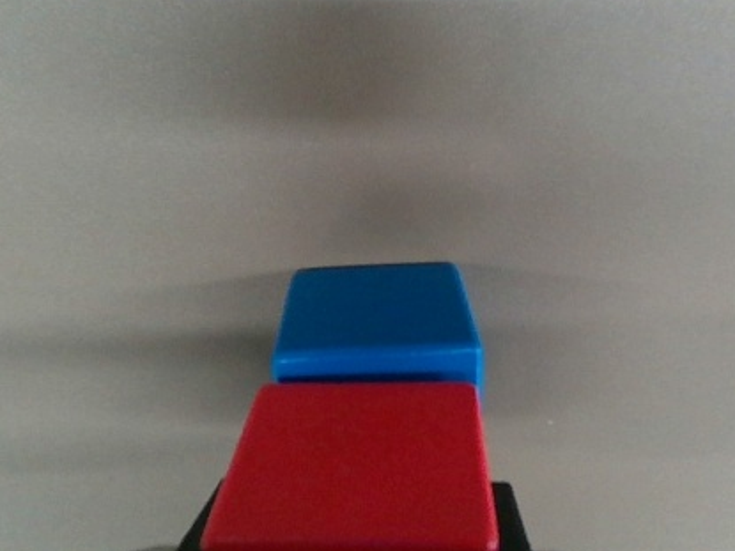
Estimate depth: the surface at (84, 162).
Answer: approx. 0.192 metres
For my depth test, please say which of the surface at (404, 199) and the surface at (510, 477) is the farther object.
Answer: the surface at (510, 477)
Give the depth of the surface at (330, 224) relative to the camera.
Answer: approx. 0.199 metres
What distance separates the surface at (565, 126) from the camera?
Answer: approx. 0.186 metres
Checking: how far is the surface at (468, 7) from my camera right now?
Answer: approx. 0.174 metres
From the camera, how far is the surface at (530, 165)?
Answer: approx. 0.191 metres
